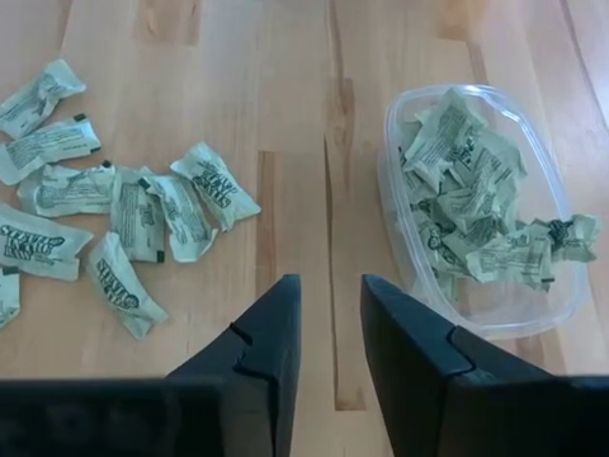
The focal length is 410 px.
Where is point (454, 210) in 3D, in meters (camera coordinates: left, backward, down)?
(-0.080, -0.220, -0.010)

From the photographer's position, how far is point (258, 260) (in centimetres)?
23.8

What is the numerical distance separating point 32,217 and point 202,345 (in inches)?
4.47

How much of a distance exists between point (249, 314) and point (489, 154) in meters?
0.183

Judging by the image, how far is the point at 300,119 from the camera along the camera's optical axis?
276mm

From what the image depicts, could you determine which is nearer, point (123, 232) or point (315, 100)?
point (123, 232)

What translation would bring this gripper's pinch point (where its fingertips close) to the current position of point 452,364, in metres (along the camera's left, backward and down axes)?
(-0.013, 0.046, 0.003)

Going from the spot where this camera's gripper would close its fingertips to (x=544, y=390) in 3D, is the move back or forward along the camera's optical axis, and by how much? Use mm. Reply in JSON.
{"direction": "back", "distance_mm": 67}

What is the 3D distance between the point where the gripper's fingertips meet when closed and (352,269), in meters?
0.138

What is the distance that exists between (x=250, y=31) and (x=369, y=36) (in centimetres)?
9.0

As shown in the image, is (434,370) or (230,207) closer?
(434,370)

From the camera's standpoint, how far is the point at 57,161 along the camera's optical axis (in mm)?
238

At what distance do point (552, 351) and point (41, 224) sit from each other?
0.992 ft

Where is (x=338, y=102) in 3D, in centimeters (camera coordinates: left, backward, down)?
(-2.3, -28.6, -8.7)

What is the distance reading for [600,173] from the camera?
0.992ft

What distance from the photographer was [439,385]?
6.5 centimetres

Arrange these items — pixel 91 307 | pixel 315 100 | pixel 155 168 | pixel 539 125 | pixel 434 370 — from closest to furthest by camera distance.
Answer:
pixel 434 370
pixel 91 307
pixel 155 168
pixel 315 100
pixel 539 125

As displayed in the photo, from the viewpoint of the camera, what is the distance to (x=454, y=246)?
0.738 feet

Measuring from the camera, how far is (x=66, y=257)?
0.215 m

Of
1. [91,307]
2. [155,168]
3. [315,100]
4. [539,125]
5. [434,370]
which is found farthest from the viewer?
[539,125]

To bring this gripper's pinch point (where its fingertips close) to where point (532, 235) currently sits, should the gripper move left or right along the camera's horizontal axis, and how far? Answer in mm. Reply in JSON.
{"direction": "right", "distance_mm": 111}

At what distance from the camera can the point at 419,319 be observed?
0.261 ft

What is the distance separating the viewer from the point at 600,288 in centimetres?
26.9

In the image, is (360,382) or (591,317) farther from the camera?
(591,317)

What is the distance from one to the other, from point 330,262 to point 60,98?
190 millimetres

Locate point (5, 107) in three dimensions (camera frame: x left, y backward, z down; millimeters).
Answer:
(176, -240, -71)

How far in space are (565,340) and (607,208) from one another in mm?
107
